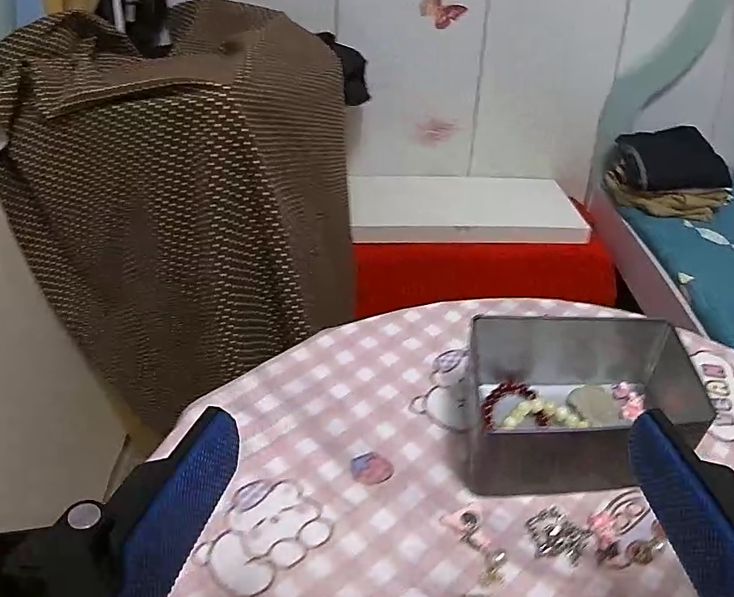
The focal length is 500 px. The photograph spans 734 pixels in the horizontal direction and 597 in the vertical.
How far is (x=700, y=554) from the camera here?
0.218 feet

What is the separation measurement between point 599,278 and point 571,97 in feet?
1.73

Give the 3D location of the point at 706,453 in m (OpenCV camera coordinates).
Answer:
(0.235, 0.115, 0.280)

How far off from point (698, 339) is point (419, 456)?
0.899 ft

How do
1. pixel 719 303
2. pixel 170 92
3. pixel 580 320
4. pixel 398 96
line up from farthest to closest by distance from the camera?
1. pixel 398 96
2. pixel 719 303
3. pixel 170 92
4. pixel 580 320

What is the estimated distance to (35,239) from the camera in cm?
71.2

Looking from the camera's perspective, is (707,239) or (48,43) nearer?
(48,43)

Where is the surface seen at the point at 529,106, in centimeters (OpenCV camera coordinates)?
(44.7, -54.2, 127.1)

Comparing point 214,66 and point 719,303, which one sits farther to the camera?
point 719,303

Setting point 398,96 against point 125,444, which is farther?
point 398,96

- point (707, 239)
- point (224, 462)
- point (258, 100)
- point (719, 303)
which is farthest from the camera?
point (707, 239)

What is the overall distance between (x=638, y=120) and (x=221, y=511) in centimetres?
146.6

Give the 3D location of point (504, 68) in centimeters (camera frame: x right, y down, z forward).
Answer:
(36.2, -62.7, 121.1)

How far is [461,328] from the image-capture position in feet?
1.33

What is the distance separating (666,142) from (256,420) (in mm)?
1284

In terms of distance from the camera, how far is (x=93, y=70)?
62.4cm

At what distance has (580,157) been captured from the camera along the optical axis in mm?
1347

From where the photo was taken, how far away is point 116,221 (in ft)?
2.24

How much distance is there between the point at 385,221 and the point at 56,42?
84.7 cm

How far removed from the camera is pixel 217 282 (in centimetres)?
67.9

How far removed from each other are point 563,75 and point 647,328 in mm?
1162

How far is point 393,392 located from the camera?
0.35 metres

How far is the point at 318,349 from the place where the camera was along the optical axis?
1.281 ft
